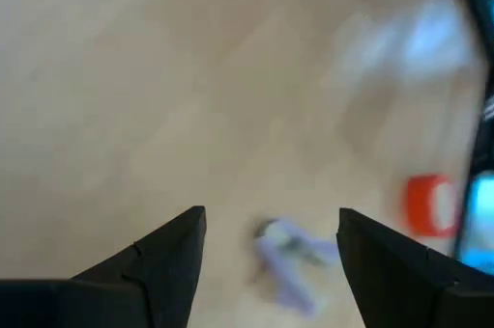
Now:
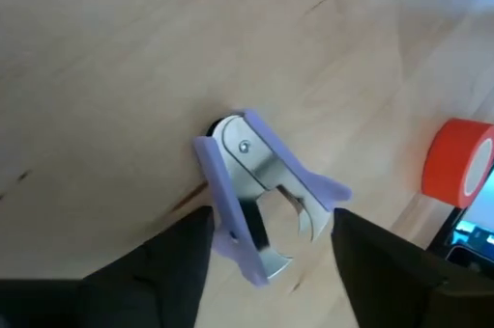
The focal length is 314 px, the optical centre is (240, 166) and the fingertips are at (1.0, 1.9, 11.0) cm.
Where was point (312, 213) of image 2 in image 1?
[331, 263]
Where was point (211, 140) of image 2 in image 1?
[264, 239]
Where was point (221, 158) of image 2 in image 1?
[274, 246]
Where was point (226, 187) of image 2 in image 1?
[279, 263]
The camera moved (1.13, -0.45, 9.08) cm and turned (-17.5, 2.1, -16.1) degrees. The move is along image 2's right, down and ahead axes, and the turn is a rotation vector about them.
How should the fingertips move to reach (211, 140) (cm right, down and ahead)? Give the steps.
Match in image 1: (264, 239)
Lens distortion: small
Corrected for the turn = (264, 239) rotated by (17.5, -2.1, 16.1) degrees = (245, 145)
Disparity in x = 245 − 211 = 34 px
Pixels from centre = 245 − 240 = 5 px
Depth = (focal length × move right − pixels from centre × move ahead) ÷ disparity = (314 × 1.13 − 5 × 9.08) ÷ 34 = (354.82 − 45.4) ÷ 34 = 309.42 ÷ 34 = 9.1 cm
Right of the camera = (x − centre x) × depth ÷ focal length = (211 − 240) × 9.1 ÷ 314 = -0.8 cm
Down from the camera = (y − centre y) × depth ÷ focal length = (140 − 166) × 9.1 ÷ 314 = -0.8 cm
From the fingertips = (right, down, depth) − fingertips = (-0.8, -0.8, 9.1) − (1.0, 1.9, 11.0) = (-1.8, -2.7, -1.9) cm
Between the fingers? no
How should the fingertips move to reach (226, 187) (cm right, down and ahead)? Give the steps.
Match in image 1: (279, 263)
Lens distortion: small
Corrected for the turn = (279, 263) rotated by (17.5, -2.1, 16.1) degrees = (252, 170)
Disparity in x = 252 − 226 = 26 px
Pixels from centre = 252 − 240 = 12 px
Depth = (focal length × move right − pixels from centre × move ahead) ÷ disparity = (314 × 1.13 − 12 × 9.08) ÷ 26 = (354.82 − 108.96) ÷ 26 = 245.86 ÷ 26 = 9.5 cm
Right of the camera = (x − centre x) × depth ÷ focal length = (226 − 240) × 9.5 ÷ 314 = -0.4 cm
Down from the camera = (y − centre y) × depth ÷ focal length = (187 − 166) × 9.5 ÷ 314 = 0.6 cm
From the fingertips = (right, down, depth) − fingertips = (-0.4, 0.6, 9.5) − (1.0, 1.9, 11.0) = (-1.4, -1.3, -1.5) cm
Between the fingers? maybe
